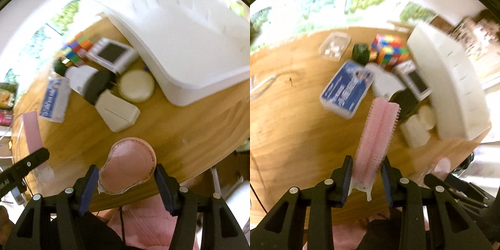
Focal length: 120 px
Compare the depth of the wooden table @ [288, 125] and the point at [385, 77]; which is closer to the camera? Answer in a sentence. The wooden table @ [288, 125] is closest.
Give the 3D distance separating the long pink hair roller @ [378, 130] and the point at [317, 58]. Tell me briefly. 7.4 inches
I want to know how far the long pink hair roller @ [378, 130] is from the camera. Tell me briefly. Depth: 4.1 inches.
